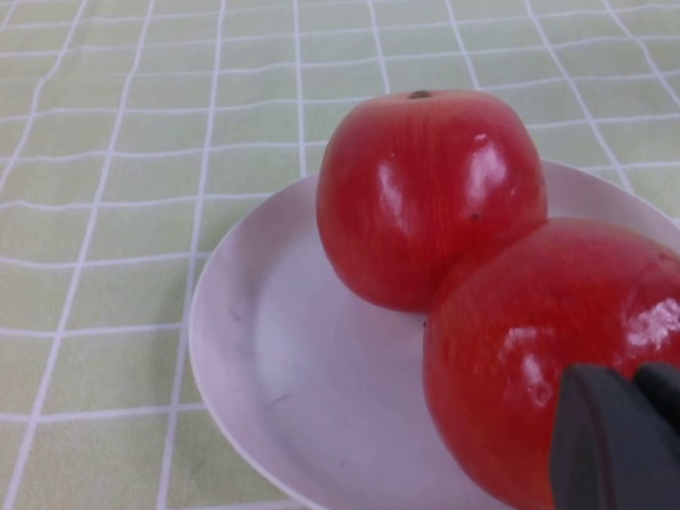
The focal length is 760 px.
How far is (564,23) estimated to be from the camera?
46.6 centimetres

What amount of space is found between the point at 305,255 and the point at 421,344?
6.6 centimetres

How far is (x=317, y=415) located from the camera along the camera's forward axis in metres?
0.26

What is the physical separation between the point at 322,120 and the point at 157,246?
11.9 centimetres

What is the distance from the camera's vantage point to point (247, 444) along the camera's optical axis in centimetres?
23.4

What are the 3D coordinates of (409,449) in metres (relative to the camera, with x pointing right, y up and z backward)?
(0.022, -0.062, -0.245)

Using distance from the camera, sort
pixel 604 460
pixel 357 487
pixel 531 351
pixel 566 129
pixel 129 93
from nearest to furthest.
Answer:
pixel 604 460 < pixel 531 351 < pixel 357 487 < pixel 566 129 < pixel 129 93

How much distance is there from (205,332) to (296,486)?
7.2cm

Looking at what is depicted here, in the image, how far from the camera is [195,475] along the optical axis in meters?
0.24

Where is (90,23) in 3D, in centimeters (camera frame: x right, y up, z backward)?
(-16.3, 15.1, -50.0)

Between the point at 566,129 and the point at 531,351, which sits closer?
the point at 531,351

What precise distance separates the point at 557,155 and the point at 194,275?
0.588ft

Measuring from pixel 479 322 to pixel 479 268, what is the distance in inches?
0.74

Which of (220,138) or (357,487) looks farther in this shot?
(220,138)

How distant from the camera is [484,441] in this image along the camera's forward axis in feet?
0.63

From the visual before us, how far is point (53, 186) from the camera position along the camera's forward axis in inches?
14.39

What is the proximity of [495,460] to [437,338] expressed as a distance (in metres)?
0.04

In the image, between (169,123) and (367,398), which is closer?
(367,398)

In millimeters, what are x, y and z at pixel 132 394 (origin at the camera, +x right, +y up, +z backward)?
(-74, -50, -271)

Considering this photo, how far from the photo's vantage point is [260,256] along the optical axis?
0.31m

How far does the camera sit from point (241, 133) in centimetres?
39.3

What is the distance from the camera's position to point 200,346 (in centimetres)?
26.4

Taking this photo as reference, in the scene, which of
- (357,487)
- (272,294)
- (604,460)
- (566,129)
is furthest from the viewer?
(566,129)
